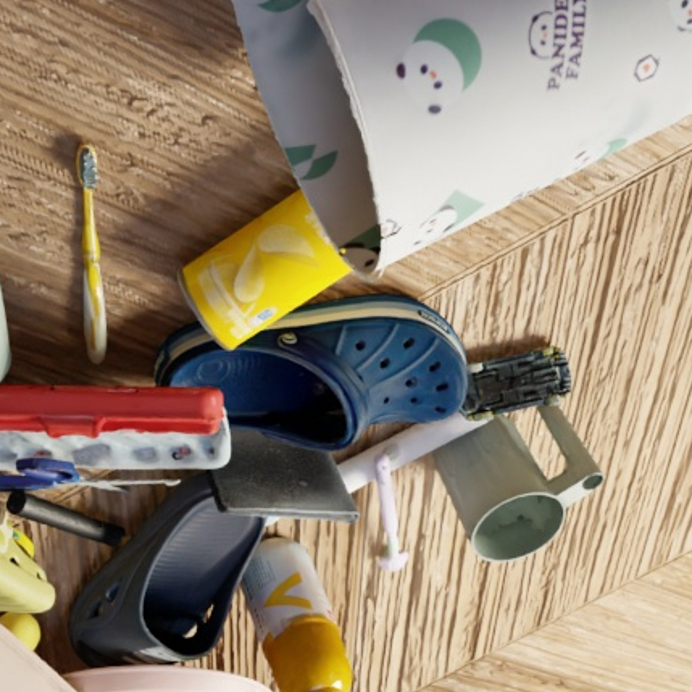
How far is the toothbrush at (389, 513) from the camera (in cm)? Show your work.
Edges: (389, 455), (392, 572)
Physical size across the view: about 10.2 cm
Apparent size = sqrt((392 - 389)^2 + (572 - 455)^2) = 117 px
Focal length: about 1480 px
Depth = focal length * physical size / apparent size = 1480 * 10.2 / 117 = 129.0 cm
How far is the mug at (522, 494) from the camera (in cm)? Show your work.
Edges: (461, 522), (587, 450)
Physical size across the view: about 12.4 cm
Apparent size = sqrt((587 - 461)^2 + (522 - 450)^2) = 145 px
Depth = focal length * physical size / apparent size = 1480 * 12.4 / 145 = 126.6 cm
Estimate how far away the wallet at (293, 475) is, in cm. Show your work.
Edges: (209, 479), (351, 496)
Physical size across the view: about 11.4 cm
Apparent size = sqrt((351 - 209)^2 + (496 - 479)^2) = 143 px
Depth = focal length * physical size / apparent size = 1480 * 11.4 / 143 = 118.0 cm
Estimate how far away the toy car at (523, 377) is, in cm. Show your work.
Edges: (465, 399), (572, 376)
Physical size across the view: about 9.0 cm
Apparent size = sqrt((572 - 465)^2 + (399 - 376)^2) = 109 px
Depth = focal length * physical size / apparent size = 1480 * 9.0 / 109 = 122.2 cm
